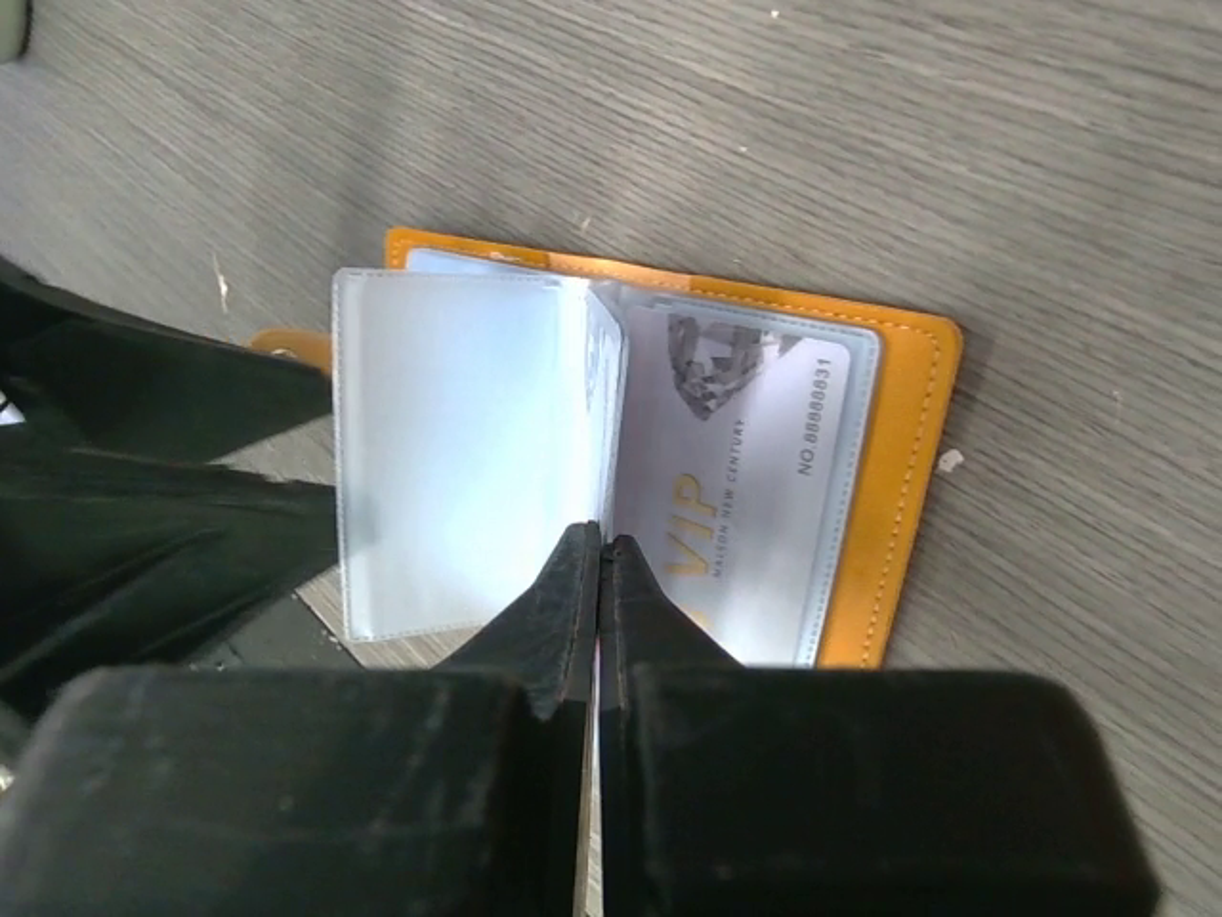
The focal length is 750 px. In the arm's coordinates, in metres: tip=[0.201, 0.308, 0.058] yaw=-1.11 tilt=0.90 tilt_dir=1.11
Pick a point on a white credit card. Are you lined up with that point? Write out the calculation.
White credit card: at (732, 405)
Spot straight below the gripper: (689, 512)
Gap right in the image: about 0.009 m
Gap up in the image: about 0.026 m
Image right, in the arm's axes = (cos(yaw), sin(yaw)) = (cos(-1.11), sin(-1.11)) = (0.445, -0.896)
Image up, in the arm's axes = (-sin(yaw), cos(yaw)) = (0.896, 0.445)
Move = gap right * image right + gap up * image up = 0.009 * (0.445, -0.896) + 0.026 * (0.896, 0.445) = (0.027, 0.004) m
New position = tip + move = (0.201, 0.308) + (0.027, 0.004) = (0.228, 0.312) m
Distance to move = sqrt(0.027^2 + 0.004^2) = 0.027 m
Lined up (within 0.02 m)? 0.027 >= 0.02, so no
